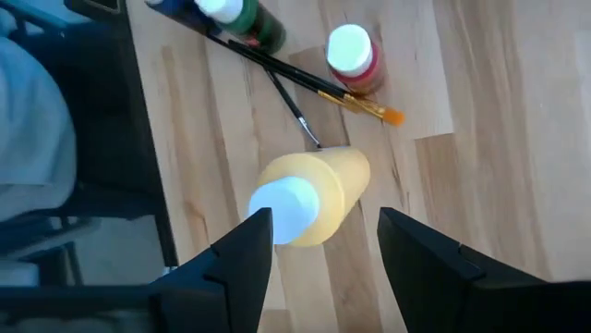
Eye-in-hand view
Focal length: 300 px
farther item, the point at x=577, y=65 vs the yellow bottle @ x=309, y=196: The point at x=577, y=65
range delta the point at x=189, y=146 minus the point at x=348, y=119: 5.9 centimeters
the point at x=446, y=232 range from camera: 26.3 centimeters
foreground pick, the point at x=533, y=213 vs the point at x=203, y=244: The point at x=533, y=213
Euclidean distance the yellow bottle @ x=309, y=196 to the point at x=348, y=119: 16.0 centimeters
the point at x=174, y=107 distance to camera: 34.0 centimeters
